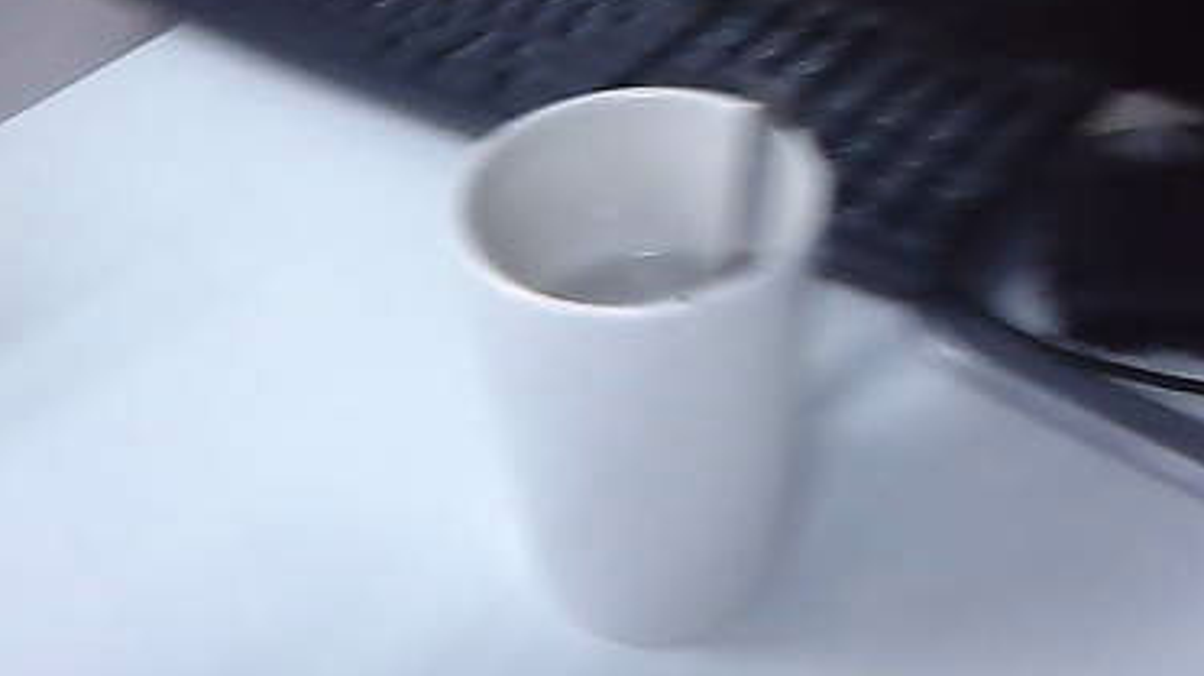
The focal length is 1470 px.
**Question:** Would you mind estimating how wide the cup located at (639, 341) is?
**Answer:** 70 millimetres

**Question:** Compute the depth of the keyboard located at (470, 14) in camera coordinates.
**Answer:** 587 millimetres

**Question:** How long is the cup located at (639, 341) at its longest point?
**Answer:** 138 millimetres

